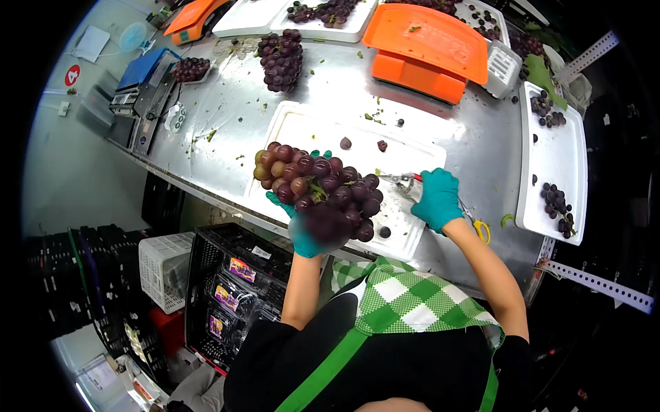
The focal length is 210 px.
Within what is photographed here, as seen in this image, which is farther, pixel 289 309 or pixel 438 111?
pixel 438 111

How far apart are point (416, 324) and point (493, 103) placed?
0.65 m

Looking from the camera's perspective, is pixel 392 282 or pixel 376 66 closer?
pixel 392 282

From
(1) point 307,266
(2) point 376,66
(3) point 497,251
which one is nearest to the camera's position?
(1) point 307,266

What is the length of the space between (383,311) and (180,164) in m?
0.77

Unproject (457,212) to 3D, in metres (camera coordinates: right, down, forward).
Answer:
(0.197, 0.003, 0.330)

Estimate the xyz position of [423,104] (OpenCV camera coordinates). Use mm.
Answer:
(209, -283, 478)

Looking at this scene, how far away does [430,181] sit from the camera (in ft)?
1.21

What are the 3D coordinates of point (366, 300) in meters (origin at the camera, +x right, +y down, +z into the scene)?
(0.023, 0.094, 0.209)

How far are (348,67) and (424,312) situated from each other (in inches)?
23.86

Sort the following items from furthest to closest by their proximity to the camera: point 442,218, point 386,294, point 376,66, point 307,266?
1. point 376,66
2. point 307,266
3. point 442,218
4. point 386,294

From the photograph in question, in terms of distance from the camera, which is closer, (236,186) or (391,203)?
(391,203)

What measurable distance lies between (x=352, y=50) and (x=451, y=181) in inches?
18.61

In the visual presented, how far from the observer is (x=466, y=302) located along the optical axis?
19.8 centimetres

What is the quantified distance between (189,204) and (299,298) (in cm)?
186.4

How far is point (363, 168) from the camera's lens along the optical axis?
1.569 ft

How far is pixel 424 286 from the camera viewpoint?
0.22m

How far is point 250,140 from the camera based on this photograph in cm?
52.9

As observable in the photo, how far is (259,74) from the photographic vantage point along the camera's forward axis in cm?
52.3

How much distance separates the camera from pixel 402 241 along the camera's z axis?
0.47 meters

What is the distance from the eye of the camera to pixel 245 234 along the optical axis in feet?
2.34

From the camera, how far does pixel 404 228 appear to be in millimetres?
472

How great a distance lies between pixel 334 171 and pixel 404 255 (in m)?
0.25
